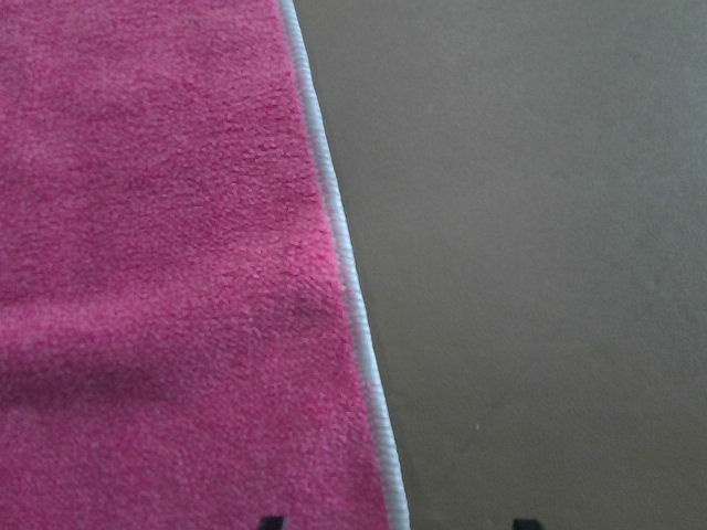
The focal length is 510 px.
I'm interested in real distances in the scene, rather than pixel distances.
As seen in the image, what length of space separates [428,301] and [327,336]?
35mm

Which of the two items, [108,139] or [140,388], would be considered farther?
[108,139]

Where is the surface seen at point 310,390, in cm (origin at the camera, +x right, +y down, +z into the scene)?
(-1.4, 4.0, 15.9)

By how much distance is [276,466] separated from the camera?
0.508 feet

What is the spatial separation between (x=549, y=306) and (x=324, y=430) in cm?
8.2

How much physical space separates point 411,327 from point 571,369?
0.052m

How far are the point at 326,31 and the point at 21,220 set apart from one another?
128mm

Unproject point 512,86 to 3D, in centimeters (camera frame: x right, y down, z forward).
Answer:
(5.6, -6.3, 18.2)

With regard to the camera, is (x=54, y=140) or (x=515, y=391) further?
(x=54, y=140)

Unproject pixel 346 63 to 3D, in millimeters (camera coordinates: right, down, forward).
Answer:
(-3, -73, 187)

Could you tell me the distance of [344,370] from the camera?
161mm

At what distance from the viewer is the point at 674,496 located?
152mm

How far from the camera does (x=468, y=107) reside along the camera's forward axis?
0.181 meters

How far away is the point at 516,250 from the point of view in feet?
0.556

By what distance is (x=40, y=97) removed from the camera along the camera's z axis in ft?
0.611

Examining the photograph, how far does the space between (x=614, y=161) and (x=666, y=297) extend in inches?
1.90

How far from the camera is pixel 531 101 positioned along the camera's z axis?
0.592ft

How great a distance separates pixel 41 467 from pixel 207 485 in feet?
0.175

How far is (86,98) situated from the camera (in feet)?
0.606

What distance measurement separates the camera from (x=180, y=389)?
0.527ft
